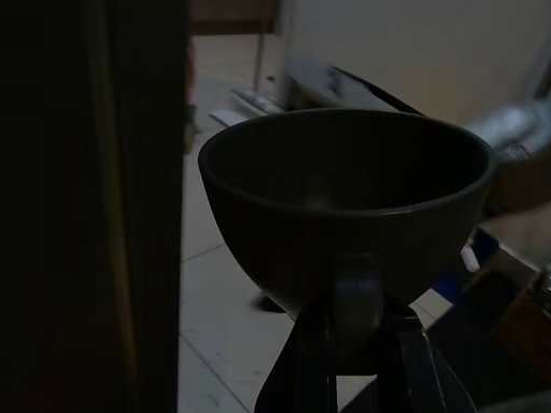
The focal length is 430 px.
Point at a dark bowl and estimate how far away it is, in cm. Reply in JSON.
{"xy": [308, 187], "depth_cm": 19.5}
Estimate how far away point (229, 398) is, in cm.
91.0
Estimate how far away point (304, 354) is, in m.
0.080
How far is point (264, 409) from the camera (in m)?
0.075
